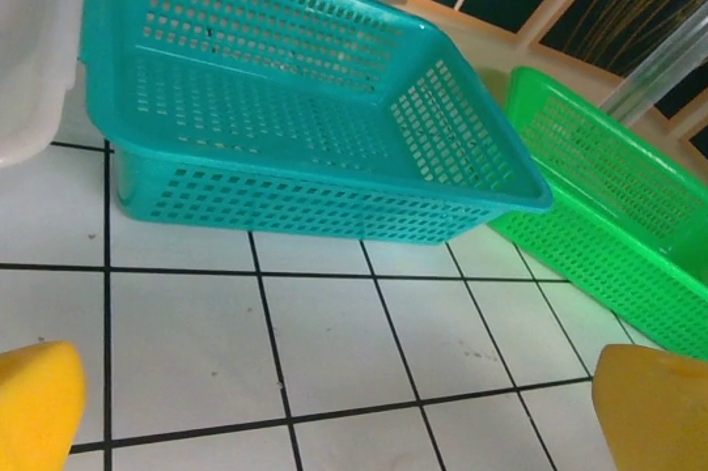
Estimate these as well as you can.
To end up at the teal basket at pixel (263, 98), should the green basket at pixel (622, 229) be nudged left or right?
Left.

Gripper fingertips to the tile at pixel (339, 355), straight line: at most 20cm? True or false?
False.

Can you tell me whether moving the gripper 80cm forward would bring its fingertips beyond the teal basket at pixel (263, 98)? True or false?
True.

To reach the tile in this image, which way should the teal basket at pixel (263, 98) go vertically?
Down.

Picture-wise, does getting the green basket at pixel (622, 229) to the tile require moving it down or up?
Down.

